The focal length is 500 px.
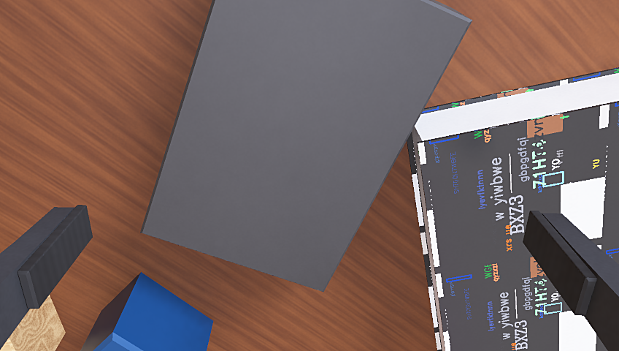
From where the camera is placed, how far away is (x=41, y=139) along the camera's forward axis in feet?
0.55

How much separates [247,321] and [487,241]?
0.336 ft

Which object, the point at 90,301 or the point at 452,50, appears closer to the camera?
the point at 452,50

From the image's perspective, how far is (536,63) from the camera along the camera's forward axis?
0.16 m

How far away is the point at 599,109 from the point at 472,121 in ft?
0.11

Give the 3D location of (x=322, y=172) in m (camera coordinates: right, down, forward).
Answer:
(0.004, -0.001, 0.149)

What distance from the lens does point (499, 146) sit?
141mm

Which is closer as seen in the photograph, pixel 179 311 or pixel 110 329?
pixel 110 329

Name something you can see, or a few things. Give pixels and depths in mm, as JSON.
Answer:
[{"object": "block", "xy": [149, 322], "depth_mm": 176}, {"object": "box", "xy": [295, 126], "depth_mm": 142}]

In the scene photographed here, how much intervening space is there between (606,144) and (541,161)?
18 millimetres

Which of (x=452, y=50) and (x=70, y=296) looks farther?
(x=70, y=296)

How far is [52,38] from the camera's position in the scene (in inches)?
5.95

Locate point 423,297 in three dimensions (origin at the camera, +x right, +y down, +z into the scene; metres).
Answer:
(0.046, 0.049, 0.199)

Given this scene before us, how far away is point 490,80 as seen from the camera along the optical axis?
0.16 meters

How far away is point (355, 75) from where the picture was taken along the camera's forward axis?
0.14 m

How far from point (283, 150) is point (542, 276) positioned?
9.5cm

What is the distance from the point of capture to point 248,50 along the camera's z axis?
132 mm

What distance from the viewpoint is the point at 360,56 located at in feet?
0.44
